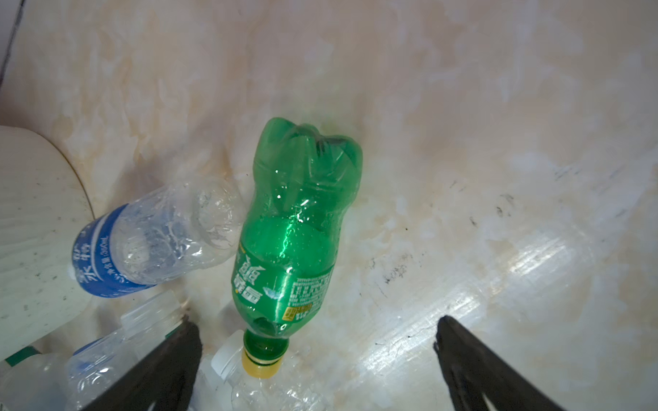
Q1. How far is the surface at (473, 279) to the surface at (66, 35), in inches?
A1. 15.7 inches

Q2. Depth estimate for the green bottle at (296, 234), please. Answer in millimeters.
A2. 135 millimeters

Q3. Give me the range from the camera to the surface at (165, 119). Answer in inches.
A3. 7.9 inches

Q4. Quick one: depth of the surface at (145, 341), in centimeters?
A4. 19.4 centimeters

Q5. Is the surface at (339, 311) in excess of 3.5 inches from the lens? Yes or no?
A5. yes

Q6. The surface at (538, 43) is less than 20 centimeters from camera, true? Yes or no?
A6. yes

